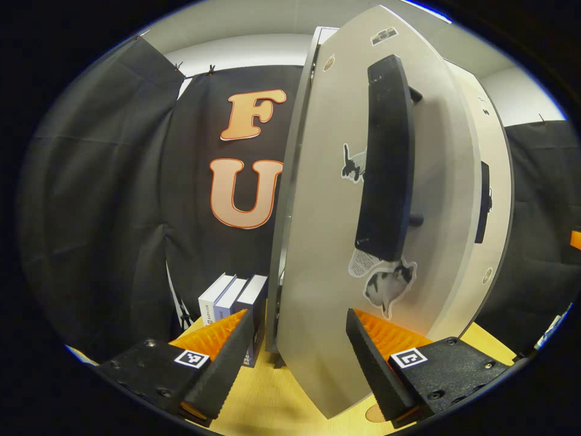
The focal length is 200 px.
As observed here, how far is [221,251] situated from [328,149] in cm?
70.1

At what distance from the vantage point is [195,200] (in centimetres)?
77.7

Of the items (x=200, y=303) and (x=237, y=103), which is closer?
(x=200, y=303)

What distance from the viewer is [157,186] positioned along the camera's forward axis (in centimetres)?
69.9

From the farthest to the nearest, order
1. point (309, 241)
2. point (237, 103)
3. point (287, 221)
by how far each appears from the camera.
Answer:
point (237, 103) → point (287, 221) → point (309, 241)

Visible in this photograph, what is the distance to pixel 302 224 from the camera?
0.878ft

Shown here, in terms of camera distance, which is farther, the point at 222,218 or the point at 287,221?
the point at 222,218

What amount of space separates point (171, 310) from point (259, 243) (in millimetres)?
655

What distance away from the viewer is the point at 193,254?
791 millimetres

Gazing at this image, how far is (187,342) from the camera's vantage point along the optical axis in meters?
0.080

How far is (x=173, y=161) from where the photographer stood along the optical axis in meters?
0.736

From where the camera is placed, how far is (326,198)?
0.224 m

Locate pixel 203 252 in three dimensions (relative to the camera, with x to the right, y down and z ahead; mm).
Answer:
(-395, 174, 795)

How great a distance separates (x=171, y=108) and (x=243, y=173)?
612mm

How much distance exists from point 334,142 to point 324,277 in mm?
185

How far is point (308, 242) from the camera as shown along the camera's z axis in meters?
0.250

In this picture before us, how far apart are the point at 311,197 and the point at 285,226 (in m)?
0.073

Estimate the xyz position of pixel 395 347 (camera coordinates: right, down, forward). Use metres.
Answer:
(0.057, 0.082, 0.073)

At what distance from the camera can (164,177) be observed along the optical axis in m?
0.728

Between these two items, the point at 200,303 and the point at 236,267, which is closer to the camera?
the point at 200,303

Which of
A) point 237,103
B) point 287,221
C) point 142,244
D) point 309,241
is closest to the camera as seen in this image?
point 309,241

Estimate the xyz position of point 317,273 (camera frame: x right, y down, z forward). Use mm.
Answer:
(33, 78, 228)

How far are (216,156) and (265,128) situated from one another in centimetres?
24.3
